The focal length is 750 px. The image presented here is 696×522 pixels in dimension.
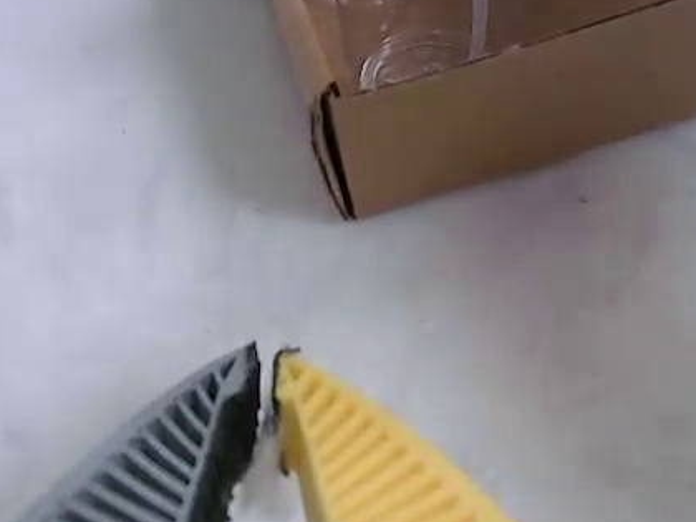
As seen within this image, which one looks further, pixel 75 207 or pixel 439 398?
pixel 75 207

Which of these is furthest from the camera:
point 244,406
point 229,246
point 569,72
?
point 229,246

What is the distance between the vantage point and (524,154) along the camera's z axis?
184mm

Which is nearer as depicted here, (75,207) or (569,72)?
(569,72)

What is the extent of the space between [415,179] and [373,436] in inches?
3.23

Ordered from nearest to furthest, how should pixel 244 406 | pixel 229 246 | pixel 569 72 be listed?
pixel 244 406 < pixel 569 72 < pixel 229 246

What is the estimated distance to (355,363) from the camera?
0.571 feet

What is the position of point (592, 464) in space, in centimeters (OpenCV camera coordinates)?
(5.1, 4.2, 15.8)

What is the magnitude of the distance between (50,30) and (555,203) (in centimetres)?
16.7

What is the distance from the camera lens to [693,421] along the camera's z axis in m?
0.160

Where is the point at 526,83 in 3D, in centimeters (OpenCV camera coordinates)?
(3.8, -3.7, 16.0)

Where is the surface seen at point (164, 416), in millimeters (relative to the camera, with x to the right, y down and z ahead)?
(-28, 23, 112)

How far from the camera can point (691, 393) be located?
0.163m

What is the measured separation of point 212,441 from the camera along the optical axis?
108 mm

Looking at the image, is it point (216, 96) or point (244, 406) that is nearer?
point (244, 406)

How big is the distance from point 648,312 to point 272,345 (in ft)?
0.283

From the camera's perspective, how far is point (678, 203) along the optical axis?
18.4 cm

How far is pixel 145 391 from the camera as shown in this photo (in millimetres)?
177

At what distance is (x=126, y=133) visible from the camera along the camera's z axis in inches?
8.43

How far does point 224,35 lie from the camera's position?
227 millimetres

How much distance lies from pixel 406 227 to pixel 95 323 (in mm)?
82

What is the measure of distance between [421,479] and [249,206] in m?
0.110
